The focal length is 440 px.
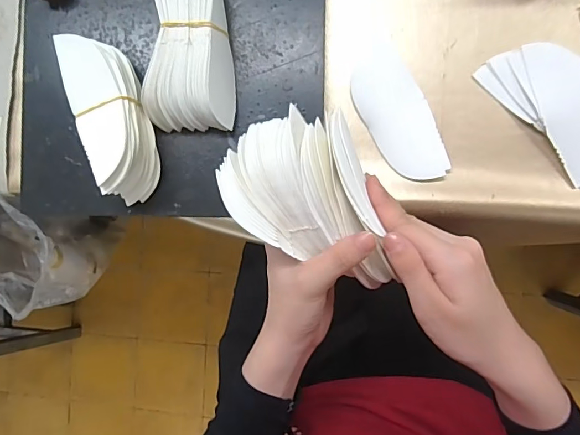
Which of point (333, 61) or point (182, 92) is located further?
point (333, 61)

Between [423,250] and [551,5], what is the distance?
0.284 metres

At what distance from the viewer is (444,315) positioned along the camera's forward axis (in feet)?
0.940

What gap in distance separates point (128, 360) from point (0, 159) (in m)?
0.864

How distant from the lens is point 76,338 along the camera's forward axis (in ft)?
3.800

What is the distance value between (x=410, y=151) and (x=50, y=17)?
1.232 ft

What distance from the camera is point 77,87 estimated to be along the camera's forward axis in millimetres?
370

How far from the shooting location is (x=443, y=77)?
0.417 metres

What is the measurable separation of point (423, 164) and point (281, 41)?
6.87 inches

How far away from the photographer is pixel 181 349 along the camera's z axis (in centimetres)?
117.1

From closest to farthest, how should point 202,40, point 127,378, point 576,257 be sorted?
point 202,40 → point 576,257 → point 127,378

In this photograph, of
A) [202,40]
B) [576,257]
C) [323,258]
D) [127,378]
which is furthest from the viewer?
[127,378]

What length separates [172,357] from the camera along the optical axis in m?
1.171

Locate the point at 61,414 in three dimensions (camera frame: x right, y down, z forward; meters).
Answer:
(-0.634, 0.548, 1.169)

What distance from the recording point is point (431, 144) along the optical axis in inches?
16.26

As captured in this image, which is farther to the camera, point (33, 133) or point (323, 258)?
point (33, 133)

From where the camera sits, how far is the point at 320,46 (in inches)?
15.89

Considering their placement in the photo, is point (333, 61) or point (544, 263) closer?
point (333, 61)

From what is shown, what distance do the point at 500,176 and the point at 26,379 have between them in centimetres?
130.0

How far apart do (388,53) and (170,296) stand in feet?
3.023

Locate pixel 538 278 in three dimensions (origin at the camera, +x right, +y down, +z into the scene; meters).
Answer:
(0.594, 0.146, 1.088)

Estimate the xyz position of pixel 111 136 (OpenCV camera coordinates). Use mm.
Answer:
(-153, -69, 364)

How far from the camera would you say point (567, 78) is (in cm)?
39.6
